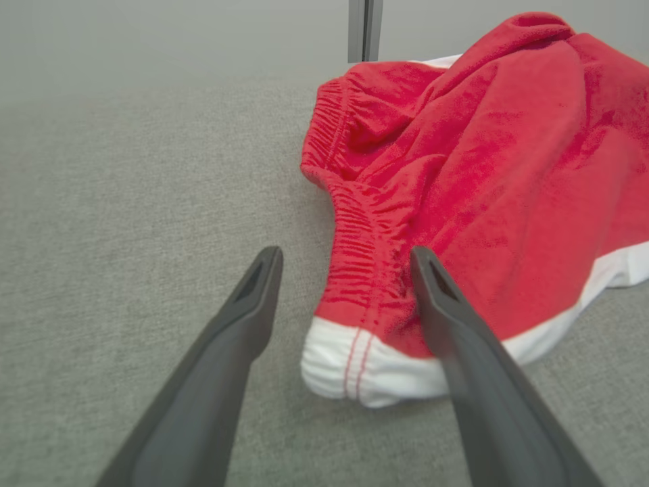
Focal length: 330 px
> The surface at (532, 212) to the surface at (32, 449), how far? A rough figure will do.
21 cm
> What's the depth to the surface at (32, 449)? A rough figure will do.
11 cm
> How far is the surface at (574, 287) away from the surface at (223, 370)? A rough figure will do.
13 cm
